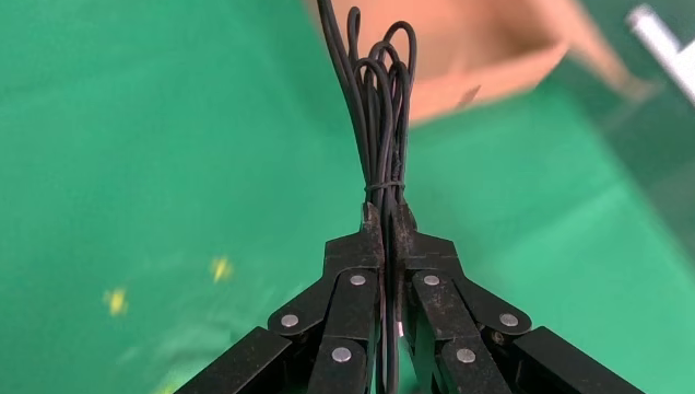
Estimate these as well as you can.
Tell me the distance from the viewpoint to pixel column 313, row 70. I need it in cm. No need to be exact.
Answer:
42
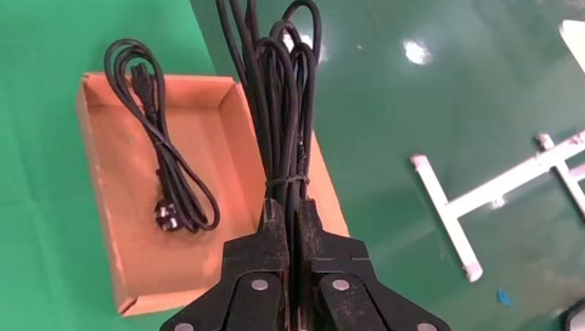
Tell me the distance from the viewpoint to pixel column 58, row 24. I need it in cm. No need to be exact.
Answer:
60
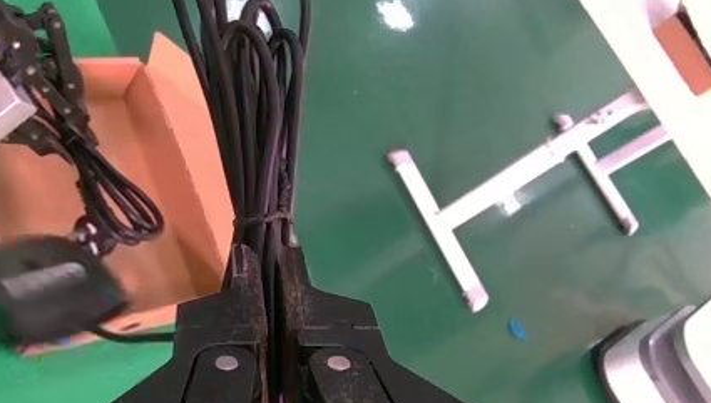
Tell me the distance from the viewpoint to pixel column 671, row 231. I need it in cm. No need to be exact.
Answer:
272
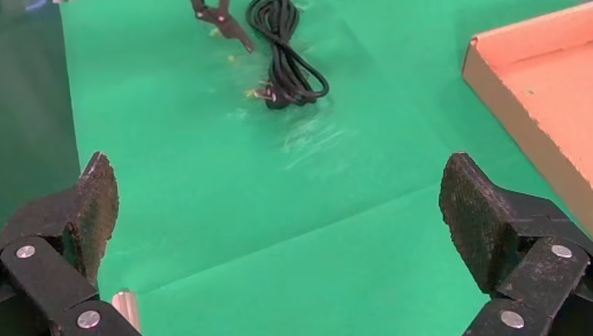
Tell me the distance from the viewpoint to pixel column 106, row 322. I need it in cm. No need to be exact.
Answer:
8
